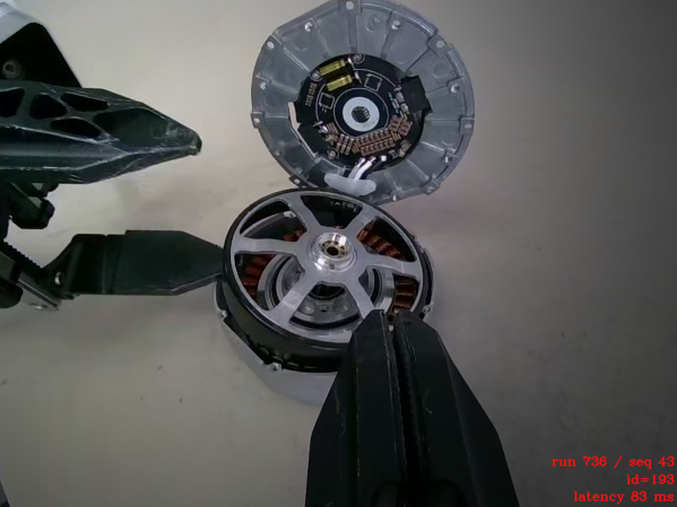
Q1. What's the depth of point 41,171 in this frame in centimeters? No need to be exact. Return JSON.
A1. {"estimate_cm": 11}

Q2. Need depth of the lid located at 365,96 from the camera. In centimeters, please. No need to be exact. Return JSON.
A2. {"estimate_cm": 16}

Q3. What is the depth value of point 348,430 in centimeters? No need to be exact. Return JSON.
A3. {"estimate_cm": 7}

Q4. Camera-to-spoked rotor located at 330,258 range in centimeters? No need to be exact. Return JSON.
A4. {"estimate_cm": 16}

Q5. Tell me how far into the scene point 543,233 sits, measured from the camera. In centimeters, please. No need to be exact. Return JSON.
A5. {"estimate_cm": 22}

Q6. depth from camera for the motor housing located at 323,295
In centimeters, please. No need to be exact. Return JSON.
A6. {"estimate_cm": 16}

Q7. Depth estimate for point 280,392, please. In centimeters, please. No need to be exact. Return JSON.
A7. {"estimate_cm": 17}

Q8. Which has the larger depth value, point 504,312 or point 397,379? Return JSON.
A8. {"estimate": "point 504,312"}

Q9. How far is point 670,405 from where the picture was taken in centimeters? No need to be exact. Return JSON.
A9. {"estimate_cm": 16}

